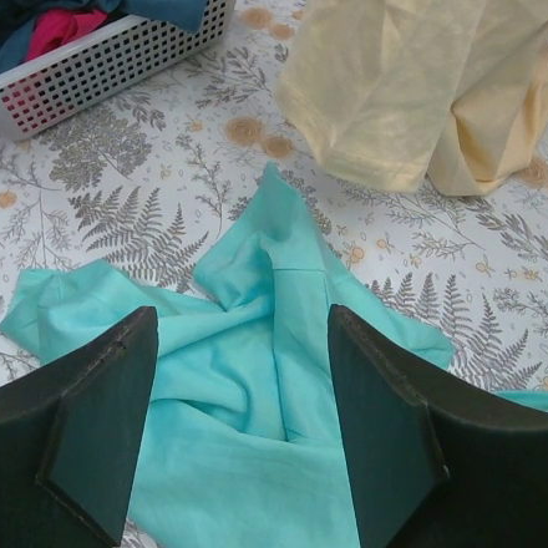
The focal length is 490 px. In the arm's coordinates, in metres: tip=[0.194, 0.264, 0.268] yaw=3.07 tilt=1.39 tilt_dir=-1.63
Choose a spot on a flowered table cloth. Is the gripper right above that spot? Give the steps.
Flowered table cloth: at (137, 183)
Going straight down, the gripper lands at: (257, 433)
Offset right in the image ≈ -0.120 m
Offset up in the image ≈ 0.245 m
Image right, in the arm's axes = (cos(yaw), sin(yaw)) = (cos(3.07), sin(3.07)) = (-0.997, 0.072)
Image up, in the arm's axes = (-sin(yaw), cos(yaw)) = (-0.072, -0.997)
Move = offset right * image right + offset up * image up = -0.120 * (-0.997, 0.072) + 0.245 * (-0.072, -0.997) = (0.102, -0.253) m
New position = tip + move = (0.194, 0.264) + (0.102, -0.253) = (0.296, 0.011) m
Length of the move = sqrt(0.102^2 + (-0.253)^2) = 0.273 m
Lined up (within 0.02 m)? 0.273 >= 0.02, so no
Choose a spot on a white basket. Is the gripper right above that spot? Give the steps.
White basket: at (29, 99)
Going straight down, the gripper lands at: (257, 433)
Offset right in the image ≈ -0.213 m
Offset up in the image ≈ 0.296 m
Image right, in the arm's axes = (cos(yaw), sin(yaw)) = (cos(3.07), sin(3.07)) = (-0.997, 0.072)
Image up, in the arm's axes = (-sin(yaw), cos(yaw)) = (-0.072, -0.997)
Move = offset right * image right + offset up * image up = -0.213 * (-0.997, 0.072) + 0.296 * (-0.072, -0.997) = (0.191, -0.310) m
New position = tip + move = (0.194, 0.264) + (0.191, -0.310) = (0.385, -0.046) m
Length of the move = sqrt(0.191^2 + (-0.310)^2) = 0.364 m
Lined up (within 0.02 m)? 0.364 >= 0.02, so no
